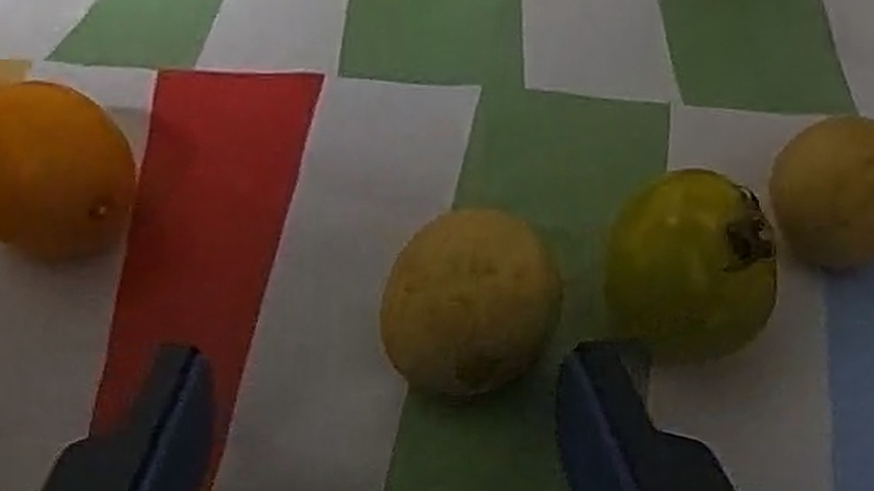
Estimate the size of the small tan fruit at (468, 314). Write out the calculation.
Physical size ≈ 2.9 cm
Edges: (450, 399), (491, 208)
Size in pixels = √((491 − 450)² + (399 − 208)²) = 195 px
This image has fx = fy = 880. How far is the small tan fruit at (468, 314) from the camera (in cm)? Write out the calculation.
Depth = focal length × physical size / size in pixels = 880 × 2.9 / 195 = 13.1 cm
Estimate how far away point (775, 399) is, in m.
0.126
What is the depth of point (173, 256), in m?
0.154
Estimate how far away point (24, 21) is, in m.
0.201
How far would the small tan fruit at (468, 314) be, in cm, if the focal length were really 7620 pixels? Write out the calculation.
Depth = focal length × physical size / size in pixels = 7620 × 2.9 / 195 = 113.3 cm
